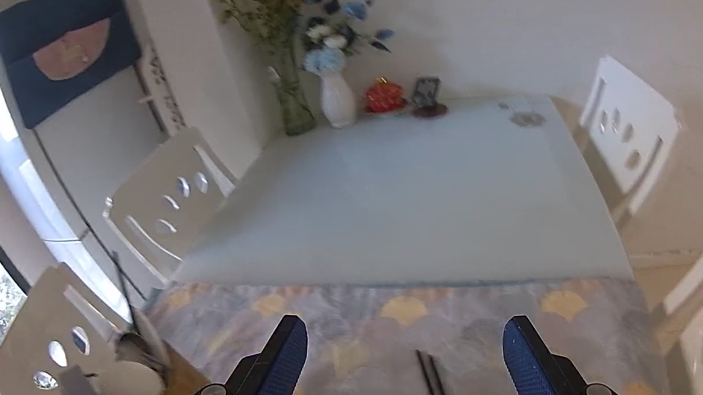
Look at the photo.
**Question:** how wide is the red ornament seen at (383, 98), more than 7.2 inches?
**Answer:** No

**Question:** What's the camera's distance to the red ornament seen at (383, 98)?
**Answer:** 88.0 centimetres

